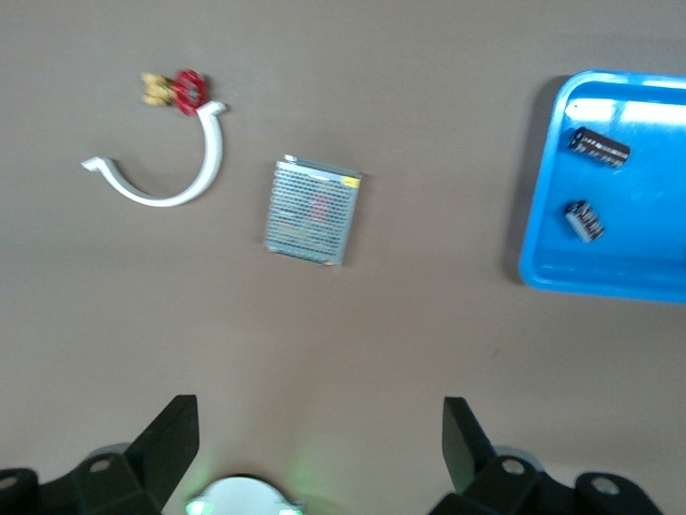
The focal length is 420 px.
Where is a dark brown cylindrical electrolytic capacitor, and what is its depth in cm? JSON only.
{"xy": [586, 142], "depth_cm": 48.1}
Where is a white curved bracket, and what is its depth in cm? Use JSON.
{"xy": [208, 112], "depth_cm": 50.1}
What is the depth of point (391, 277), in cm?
57.4
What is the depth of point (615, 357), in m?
0.590
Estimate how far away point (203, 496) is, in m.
0.706
